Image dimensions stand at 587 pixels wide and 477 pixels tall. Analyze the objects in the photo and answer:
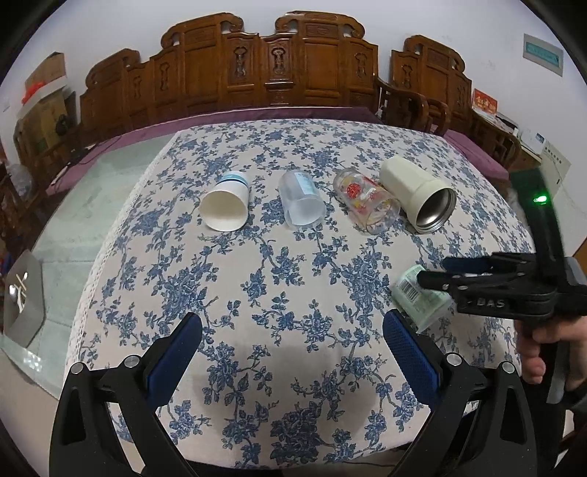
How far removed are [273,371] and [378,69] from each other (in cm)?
160.4

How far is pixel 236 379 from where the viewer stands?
0.641ft

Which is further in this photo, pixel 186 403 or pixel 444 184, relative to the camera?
pixel 444 184

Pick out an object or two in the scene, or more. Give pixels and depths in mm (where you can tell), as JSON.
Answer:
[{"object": "printed glass", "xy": [367, 206]}, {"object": "cream steel-lined tumbler", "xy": [418, 198], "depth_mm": 284}, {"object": "white paper cup", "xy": [226, 206], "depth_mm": 298}, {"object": "green cup", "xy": [418, 297], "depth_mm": 209}, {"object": "clear plastic cup", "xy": [301, 204]}]

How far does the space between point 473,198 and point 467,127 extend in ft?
4.466

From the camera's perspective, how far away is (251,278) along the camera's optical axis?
27.4 centimetres

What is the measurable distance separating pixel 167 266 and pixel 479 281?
0.352 meters

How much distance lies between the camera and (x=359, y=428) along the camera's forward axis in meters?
0.162

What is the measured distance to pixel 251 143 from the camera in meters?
0.515

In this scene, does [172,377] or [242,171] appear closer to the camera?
[172,377]

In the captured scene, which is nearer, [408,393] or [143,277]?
[408,393]

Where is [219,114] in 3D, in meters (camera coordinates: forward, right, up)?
(1.046, -0.412, 0.753)

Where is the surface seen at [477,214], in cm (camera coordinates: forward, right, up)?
(37.6, 41.5, 7.9)

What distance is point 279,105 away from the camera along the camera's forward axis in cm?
112.0

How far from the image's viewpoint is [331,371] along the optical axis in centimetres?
20.4

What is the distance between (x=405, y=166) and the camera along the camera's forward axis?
1.079ft

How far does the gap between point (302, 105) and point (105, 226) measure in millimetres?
1203

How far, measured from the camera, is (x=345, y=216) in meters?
0.350
